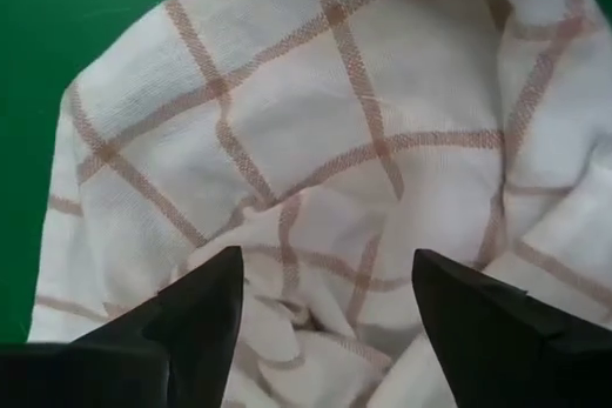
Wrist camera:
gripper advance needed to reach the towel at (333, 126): 0.061 m
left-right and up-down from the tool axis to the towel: Right by 0.006 m, up by 0.028 m
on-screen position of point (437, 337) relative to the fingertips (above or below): Below
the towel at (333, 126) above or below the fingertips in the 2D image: Above
